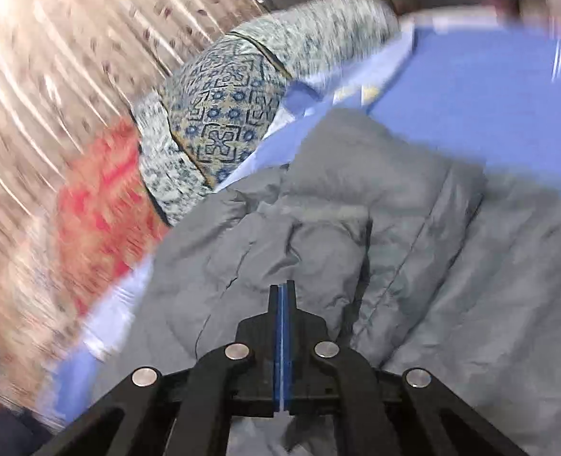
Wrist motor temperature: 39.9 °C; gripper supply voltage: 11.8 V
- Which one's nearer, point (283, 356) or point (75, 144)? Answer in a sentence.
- In the comparison between point (283, 356) and point (75, 144), the closer to the camera is point (283, 356).
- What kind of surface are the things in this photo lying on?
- They are lying on a soft surface covered with a blue sheet, which looks like a bed.
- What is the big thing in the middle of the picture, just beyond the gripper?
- It is a crumpled grey garment that looks like a jacket.
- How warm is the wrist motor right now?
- The wrist motor is at 39.9 °C.
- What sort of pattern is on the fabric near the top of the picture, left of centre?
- It has an ornate pattern of repeating geometric motifs in dark blue, with some pale and yellowish tones.
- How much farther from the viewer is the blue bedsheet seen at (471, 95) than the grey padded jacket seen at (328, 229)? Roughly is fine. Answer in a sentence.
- Seen from the camera, the blue bedsheet seen at (471, 95) lies further off than the grey padded jacket seen at (328, 229) by about 82 mm.
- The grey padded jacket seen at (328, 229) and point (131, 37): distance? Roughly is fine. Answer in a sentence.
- Point (131, 37) lies at a distance from the grey padded jacket seen at (328, 229) of about 1176 mm.
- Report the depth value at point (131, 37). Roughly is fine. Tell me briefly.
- Point (131, 37) lies at roughly 868 mm from the camera.
